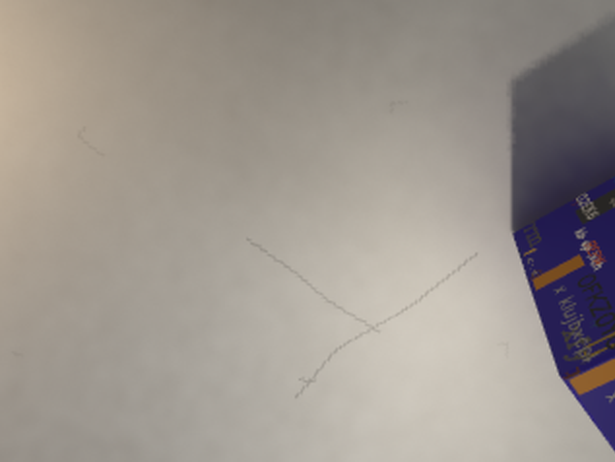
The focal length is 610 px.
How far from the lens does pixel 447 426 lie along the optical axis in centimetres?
19.3

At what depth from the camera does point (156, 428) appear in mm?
209

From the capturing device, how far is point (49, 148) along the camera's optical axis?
6.49 inches

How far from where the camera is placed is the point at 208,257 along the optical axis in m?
0.174

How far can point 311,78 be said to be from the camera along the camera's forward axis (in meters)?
0.146

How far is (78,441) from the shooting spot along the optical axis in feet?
0.710

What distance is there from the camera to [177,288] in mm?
181

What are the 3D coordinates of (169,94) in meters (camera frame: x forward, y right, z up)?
(0.153, -0.033, 0.033)

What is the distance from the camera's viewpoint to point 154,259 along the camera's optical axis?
0.177 m

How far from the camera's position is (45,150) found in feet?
0.542
